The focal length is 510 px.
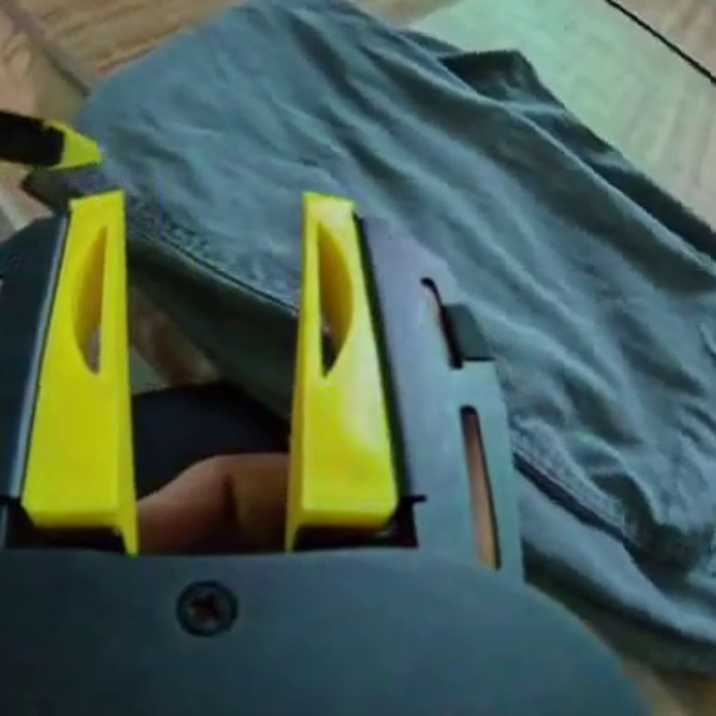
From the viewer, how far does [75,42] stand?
34.2 cm

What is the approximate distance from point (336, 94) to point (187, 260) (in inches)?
7.62

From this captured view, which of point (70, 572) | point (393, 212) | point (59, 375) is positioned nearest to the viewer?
point (70, 572)

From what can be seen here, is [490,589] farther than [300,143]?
No

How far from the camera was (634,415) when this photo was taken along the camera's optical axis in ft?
1.099

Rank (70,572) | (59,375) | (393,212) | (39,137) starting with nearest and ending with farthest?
(70,572) < (59,375) < (39,137) < (393,212)

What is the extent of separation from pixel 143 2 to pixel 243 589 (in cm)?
53.4

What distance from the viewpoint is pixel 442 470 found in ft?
0.250

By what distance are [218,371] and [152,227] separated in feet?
0.322

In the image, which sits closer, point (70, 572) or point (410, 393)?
point (70, 572)

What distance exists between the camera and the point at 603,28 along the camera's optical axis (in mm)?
617

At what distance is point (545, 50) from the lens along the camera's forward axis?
0.532m

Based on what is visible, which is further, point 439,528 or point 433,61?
point 433,61

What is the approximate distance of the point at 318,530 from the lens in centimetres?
7.1

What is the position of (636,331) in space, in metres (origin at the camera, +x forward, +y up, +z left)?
(0.348, 0.009, -0.199)

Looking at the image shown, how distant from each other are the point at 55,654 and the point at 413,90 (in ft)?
1.401

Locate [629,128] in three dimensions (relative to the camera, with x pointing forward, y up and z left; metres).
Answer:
(0.506, 0.229, -0.318)

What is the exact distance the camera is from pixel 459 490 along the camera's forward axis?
75mm

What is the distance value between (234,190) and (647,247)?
318 millimetres

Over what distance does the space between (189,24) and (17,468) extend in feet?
1.557

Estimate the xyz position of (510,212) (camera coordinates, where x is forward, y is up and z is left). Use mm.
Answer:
(362, 99, -114)

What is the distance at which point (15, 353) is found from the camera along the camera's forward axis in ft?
0.230

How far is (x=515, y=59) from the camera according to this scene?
40.2 cm
